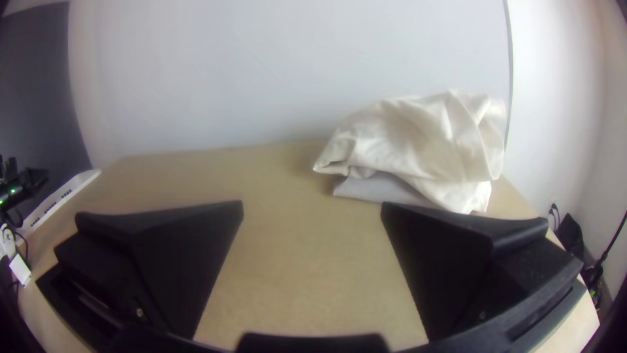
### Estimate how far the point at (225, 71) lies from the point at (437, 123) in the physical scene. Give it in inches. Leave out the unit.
25

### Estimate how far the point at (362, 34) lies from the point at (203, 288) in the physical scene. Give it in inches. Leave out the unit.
26

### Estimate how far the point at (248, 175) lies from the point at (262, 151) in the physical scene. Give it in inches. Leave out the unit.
5

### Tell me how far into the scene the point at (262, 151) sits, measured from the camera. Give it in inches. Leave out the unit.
22

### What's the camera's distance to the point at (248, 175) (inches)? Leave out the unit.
18

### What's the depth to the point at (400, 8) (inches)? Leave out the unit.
20

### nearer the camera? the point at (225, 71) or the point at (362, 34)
point at (362, 34)

